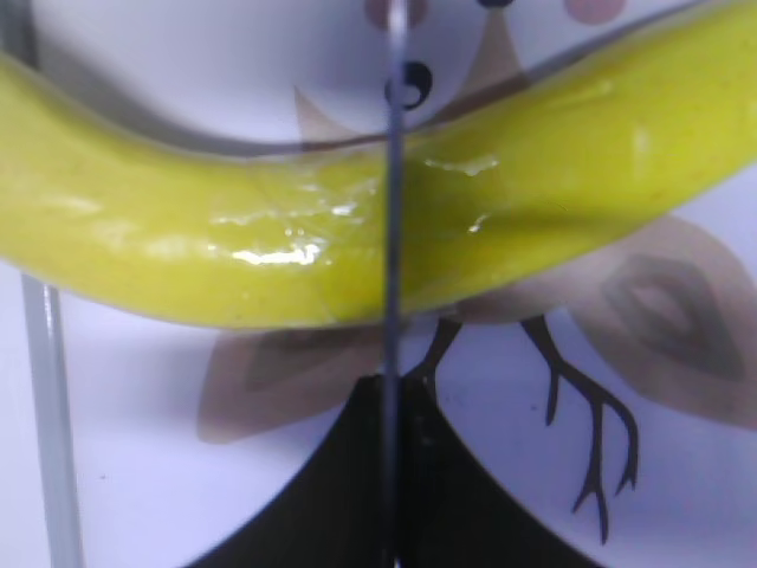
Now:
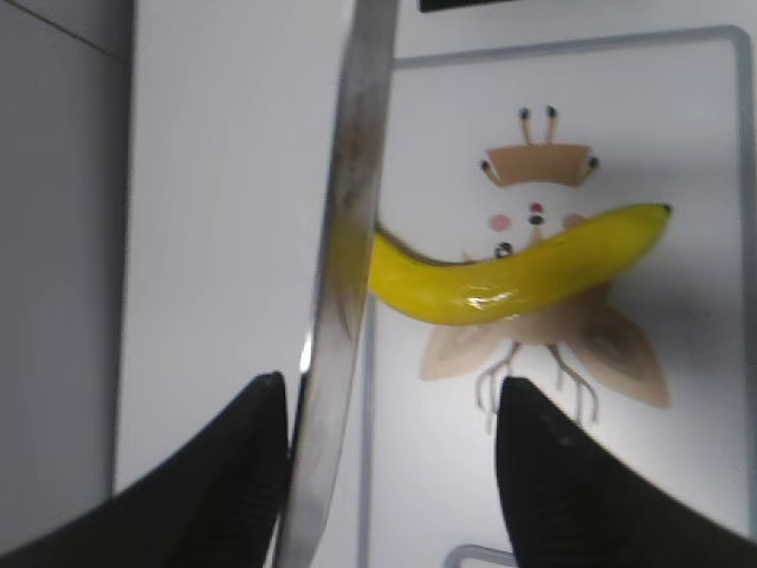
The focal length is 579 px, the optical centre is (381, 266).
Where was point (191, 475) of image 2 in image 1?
on the gripper
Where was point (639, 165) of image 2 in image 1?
out of view
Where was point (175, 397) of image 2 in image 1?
out of view
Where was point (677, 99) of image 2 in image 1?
out of view
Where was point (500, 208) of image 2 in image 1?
out of view
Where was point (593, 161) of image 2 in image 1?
out of view
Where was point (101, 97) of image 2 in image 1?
out of view
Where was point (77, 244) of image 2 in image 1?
out of view
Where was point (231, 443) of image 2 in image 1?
on the gripper
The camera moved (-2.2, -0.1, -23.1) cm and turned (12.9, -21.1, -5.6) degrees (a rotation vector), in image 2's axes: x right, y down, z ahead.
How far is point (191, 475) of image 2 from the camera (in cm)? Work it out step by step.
Match in image 1: it moves with the camera, so can't triangulate
Depth ~ 8.1 cm
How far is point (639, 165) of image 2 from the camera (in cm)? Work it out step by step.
Match in image 1: out of view, so can't triangulate
Depth ~ 32.8 cm
